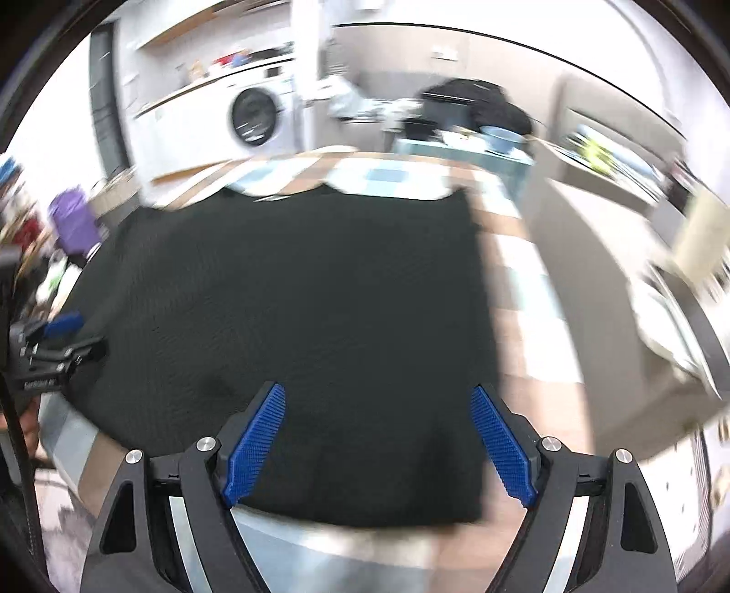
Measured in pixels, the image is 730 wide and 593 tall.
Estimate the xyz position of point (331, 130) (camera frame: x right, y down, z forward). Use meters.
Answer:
(-0.297, -1.243, 1.589)

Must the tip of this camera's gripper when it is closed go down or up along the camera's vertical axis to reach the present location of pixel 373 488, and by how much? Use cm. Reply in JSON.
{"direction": "down", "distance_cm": 5.6}

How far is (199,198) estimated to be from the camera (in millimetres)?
423

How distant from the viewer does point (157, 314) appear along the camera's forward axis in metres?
0.208

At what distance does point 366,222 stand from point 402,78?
246.7 cm

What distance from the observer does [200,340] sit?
0.629 feet

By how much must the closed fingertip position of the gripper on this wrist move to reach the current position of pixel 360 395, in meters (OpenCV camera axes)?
(-0.011, 0.013, 0.036)

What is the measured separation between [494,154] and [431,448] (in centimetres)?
125.5

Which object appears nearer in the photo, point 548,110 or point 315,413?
point 315,413

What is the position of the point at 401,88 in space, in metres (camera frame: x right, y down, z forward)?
(0.224, -1.965, 1.845)

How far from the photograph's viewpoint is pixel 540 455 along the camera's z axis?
0.216 feet

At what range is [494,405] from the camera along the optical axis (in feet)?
0.310

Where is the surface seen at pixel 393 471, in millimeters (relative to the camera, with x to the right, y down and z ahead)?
(10, 85, 135)

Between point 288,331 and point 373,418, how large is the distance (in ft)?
0.296

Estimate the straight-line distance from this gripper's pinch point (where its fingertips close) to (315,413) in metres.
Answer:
0.052

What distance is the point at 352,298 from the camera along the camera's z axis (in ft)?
0.726

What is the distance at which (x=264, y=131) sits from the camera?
1.752m

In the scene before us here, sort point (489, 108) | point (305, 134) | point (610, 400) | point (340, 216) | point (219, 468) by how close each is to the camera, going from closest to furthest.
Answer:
1. point (219, 468)
2. point (610, 400)
3. point (340, 216)
4. point (489, 108)
5. point (305, 134)

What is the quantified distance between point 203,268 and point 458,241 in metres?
0.265

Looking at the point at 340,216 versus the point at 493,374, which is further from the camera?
the point at 340,216

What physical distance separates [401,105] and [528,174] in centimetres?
96.4

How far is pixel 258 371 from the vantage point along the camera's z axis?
176 millimetres

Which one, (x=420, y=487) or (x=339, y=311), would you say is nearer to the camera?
(x=420, y=487)

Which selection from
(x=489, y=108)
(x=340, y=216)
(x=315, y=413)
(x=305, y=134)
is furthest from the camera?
(x=305, y=134)

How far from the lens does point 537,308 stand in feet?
0.766

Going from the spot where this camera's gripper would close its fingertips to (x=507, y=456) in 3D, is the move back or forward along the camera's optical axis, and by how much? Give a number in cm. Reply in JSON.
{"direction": "back", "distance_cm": 5.5}

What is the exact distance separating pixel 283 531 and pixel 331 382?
99mm
